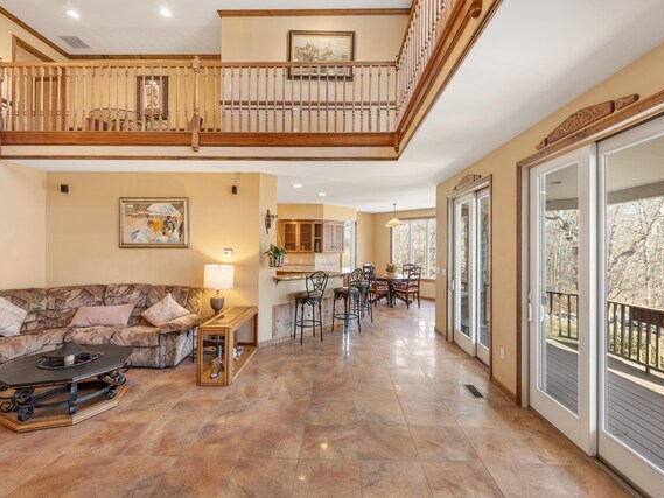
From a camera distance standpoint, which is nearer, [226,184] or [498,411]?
[498,411]

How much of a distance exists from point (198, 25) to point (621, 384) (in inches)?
273

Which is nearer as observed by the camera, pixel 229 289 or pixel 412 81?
pixel 412 81

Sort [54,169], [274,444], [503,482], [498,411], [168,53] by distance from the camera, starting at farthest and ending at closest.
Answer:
[168,53] → [54,169] → [498,411] → [274,444] → [503,482]

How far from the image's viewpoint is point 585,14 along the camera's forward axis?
1.51m

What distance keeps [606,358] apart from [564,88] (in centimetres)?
188

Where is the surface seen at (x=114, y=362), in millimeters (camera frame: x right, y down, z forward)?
(-2035, 1061, 3087)

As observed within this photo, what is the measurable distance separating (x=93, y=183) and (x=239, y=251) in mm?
2397

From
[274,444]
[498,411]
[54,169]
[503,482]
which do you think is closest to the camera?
[503,482]

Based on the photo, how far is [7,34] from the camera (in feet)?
16.2

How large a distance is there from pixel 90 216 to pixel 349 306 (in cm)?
460

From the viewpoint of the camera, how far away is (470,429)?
106 inches

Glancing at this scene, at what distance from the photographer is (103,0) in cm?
477

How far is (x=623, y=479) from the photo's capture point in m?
2.06

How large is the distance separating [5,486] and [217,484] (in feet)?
4.30

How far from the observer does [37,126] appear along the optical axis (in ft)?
13.9

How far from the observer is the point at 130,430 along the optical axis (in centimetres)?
267

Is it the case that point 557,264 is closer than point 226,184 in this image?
Yes

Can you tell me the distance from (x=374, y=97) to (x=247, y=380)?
4.34 metres

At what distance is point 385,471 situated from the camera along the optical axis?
7.13 ft

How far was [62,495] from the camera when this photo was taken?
6.49ft

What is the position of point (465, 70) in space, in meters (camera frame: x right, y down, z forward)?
(0.82, -1.10, 2.02)

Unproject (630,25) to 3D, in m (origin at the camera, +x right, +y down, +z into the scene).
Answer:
(1.45, -1.09, 1.58)
